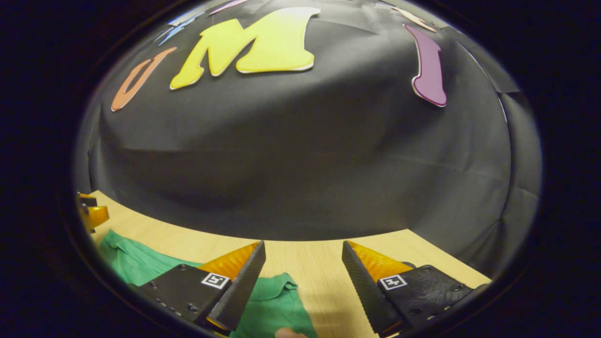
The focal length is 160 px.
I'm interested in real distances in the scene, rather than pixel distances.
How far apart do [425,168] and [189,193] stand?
528mm

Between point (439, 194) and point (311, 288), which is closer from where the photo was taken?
point (311, 288)

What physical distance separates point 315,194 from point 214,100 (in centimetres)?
27.1

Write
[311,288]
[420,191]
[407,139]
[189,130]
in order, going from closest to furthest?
[311,288] → [189,130] → [407,139] → [420,191]

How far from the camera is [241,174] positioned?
0.259 meters

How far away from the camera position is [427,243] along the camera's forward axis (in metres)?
0.228

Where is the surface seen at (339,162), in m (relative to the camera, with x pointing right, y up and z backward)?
(0.068, 0.013, -0.264)

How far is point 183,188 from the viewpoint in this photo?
0.255 metres

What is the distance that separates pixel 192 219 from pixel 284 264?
0.766 feet

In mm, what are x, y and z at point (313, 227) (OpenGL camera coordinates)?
(26, -133, -292)

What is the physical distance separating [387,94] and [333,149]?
0.534ft

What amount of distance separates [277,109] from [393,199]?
305 mm

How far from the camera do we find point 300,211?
28.2cm

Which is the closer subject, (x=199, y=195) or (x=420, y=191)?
(x=199, y=195)

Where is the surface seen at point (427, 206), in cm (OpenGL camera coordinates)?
(33.8, -10.9, -30.1)

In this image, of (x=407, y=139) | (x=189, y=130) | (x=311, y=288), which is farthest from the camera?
(x=407, y=139)

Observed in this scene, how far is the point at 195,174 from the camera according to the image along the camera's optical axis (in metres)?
0.251

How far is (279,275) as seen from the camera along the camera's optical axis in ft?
0.589

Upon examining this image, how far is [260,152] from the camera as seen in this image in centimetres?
25.1

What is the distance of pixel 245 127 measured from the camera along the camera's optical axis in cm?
23.7

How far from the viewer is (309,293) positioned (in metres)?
0.142

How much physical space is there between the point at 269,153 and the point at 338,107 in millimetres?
145
